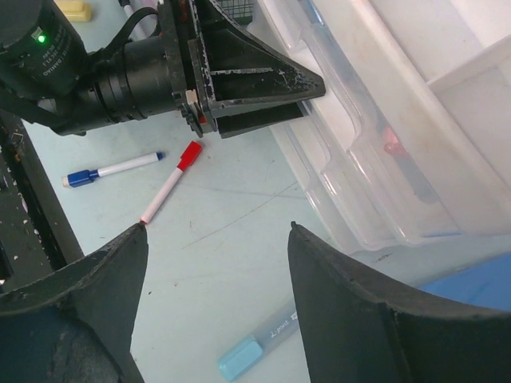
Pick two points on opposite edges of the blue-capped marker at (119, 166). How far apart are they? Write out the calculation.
Physical span ≈ 11.2 cm
Endpoints: (63, 183), (162, 155)
Apparent span = sqrt((162 - 63)^2 + (183 - 155)^2) = 103 px
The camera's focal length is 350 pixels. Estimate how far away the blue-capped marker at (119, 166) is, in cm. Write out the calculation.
Depth = focal length * physical span / apparent span = 350 * 11.2 / 103 = 38.1 cm
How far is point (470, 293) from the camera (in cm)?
33.0
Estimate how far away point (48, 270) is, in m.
0.359
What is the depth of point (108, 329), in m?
0.096
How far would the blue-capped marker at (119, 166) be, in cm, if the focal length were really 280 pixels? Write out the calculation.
Depth = focal length * physical span / apparent span = 280 * 11.2 / 103 = 30.4 cm
